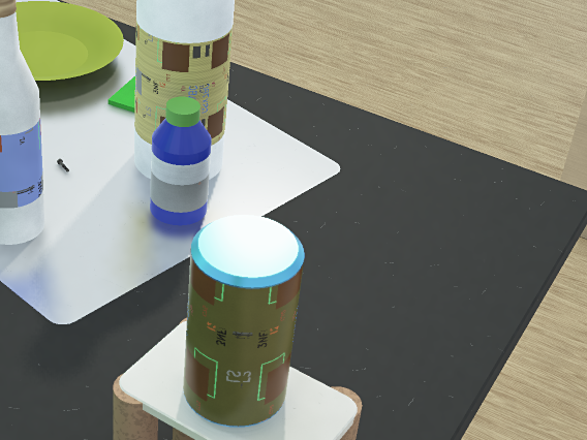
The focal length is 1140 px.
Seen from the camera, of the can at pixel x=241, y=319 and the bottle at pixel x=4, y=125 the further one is the bottle.
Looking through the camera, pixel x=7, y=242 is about 99.9cm away.
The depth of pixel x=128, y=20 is 290.7cm.
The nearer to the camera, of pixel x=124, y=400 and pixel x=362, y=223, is pixel x=124, y=400.
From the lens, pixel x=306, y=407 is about 72.7cm away.
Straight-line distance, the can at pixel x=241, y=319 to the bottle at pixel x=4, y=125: 37.2cm.
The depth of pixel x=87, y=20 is 131.2cm.
